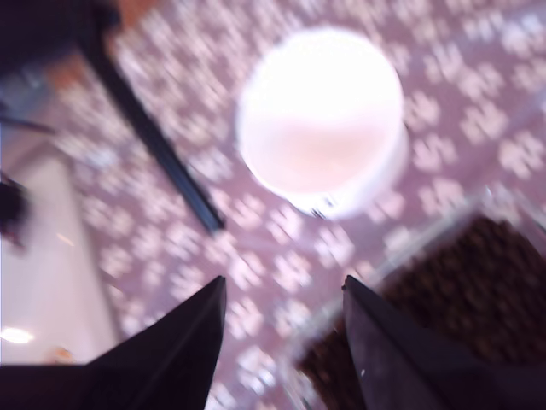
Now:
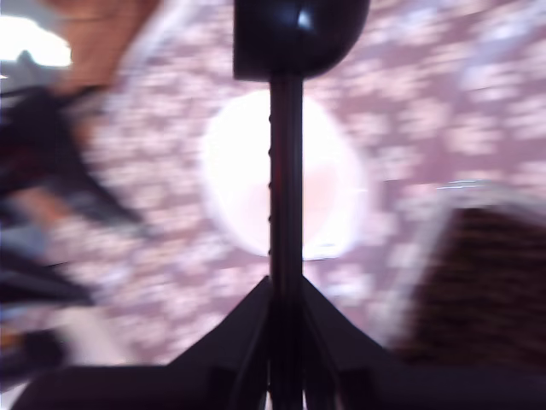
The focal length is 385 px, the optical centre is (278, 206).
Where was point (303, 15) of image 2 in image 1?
out of view
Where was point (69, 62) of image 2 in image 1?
out of view
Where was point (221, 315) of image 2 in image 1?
[197, 233]
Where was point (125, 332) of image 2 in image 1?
[94, 215]
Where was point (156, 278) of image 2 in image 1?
[143, 175]
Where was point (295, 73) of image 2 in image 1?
moved
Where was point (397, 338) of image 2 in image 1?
hidden
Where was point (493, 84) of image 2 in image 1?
out of view
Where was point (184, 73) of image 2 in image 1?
out of view
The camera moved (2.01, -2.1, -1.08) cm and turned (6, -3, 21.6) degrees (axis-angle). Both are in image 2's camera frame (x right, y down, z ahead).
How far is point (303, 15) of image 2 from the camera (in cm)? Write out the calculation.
Same point in image 1: out of view, so can't triangulate
Depth by eye ≈ 9.6 cm
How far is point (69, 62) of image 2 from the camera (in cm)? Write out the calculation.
Same point in image 1: out of view, so can't triangulate
Depth by eye ≈ 62.6 cm
